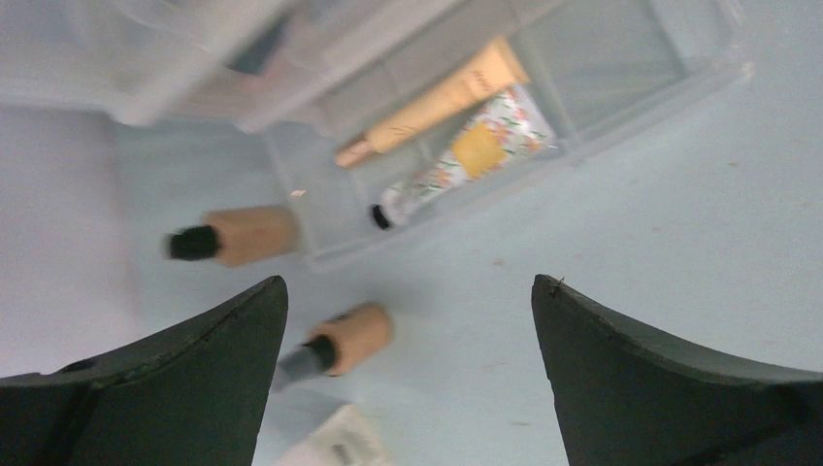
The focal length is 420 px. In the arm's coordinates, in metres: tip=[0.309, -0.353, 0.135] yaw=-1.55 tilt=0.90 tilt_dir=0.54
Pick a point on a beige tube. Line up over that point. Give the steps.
Beige tube: pixel (437, 102)
Where the gripper would land: (515, 241)
Offset right in the image ≈ -0.041 m
Offset up in the image ≈ 0.082 m
Image right, in the arm's axes = (cos(yaw), sin(yaw)) = (cos(-1.55), sin(-1.55)) = (0.021, -1.000)
Image up, in the arm's axes = (-sin(yaw), cos(yaw)) = (1.000, 0.021)
Move = offset right · image right + offset up · image up = -0.041 · (0.021, -1.000) + 0.082 · (1.000, 0.021) = (0.081, 0.043) m
Goal = tip + move = (0.309, -0.353) + (0.081, 0.043) = (0.390, -0.310) m
Distance to move = √(0.081² + 0.043²) = 0.092 m
Lined up before the move (within 0.02 m)? 0.092 ≥ 0.02, so no
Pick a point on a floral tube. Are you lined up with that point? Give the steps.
Floral tube: pixel (466, 160)
Where the gripper would land: (515, 241)
Offset right in the image ≈ -0.022 m
Offset up in the image ≈ 0.047 m
Image right, in the arm's axes = (cos(yaw), sin(yaw)) = (cos(-1.55), sin(-1.55)) = (0.021, -1.000)
Image up, in the arm's axes = (-sin(yaw), cos(yaw)) = (1.000, 0.021)
Move = offset right · image right + offset up · image up = -0.022 · (0.021, -1.000) + 0.047 · (1.000, 0.021) = (0.047, 0.023) m
Goal = tip + move = (0.309, -0.353) + (0.047, 0.023) = (0.356, -0.330) m
Distance to move = √(0.047² + 0.023²) = 0.052 m
Lined up (within 0.02 m)? 0.052 ≥ 0.02, so no
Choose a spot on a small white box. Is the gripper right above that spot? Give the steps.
Small white box: pixel (335, 445)
Where the gripper would land: (515, 241)
Offset right in the image ≈ -0.122 m
Offset up in the image ≈ -0.157 m
Image right, in the arm's axes = (cos(yaw), sin(yaw)) = (cos(-1.55), sin(-1.55)) = (0.021, -1.000)
Image up, in the arm's axes = (-sin(yaw), cos(yaw)) = (1.000, 0.021)
Move = offset right · image right + offset up · image up = -0.122 · (0.021, -1.000) + (-0.157) · (1.000, 0.021) = (-0.160, 0.119) m
Goal = tip + move = (0.309, -0.353) + (-0.160, 0.119) = (0.149, -0.234) m
Distance to move = √((-0.160)² + 0.119²) = 0.199 m
Lined up (within 0.02 m)? 0.199 ≥ 0.02, so no
